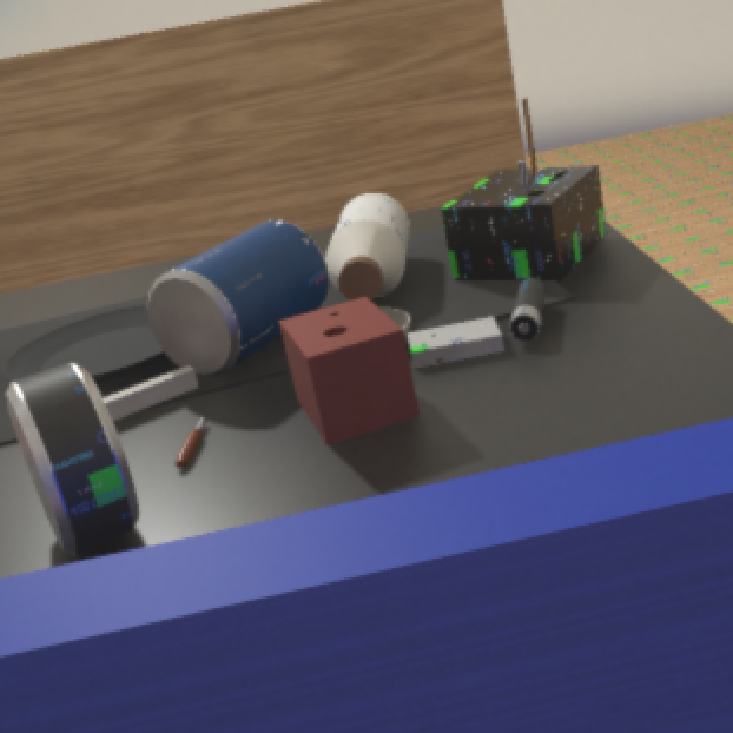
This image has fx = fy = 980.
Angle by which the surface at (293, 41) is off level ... 90°
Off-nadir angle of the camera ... 68°
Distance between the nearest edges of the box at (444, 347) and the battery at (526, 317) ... 6 millimetres
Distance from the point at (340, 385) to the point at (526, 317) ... 137 millimetres
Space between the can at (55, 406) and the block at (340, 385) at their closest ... 103 millimetres
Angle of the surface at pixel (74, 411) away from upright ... 49°
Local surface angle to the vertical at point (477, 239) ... 0°
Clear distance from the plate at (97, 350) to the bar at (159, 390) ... 40 millimetres
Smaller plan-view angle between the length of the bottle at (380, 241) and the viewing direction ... 9°
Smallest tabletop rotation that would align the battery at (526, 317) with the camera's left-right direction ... 77°
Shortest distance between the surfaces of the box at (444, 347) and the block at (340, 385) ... 19 millimetres
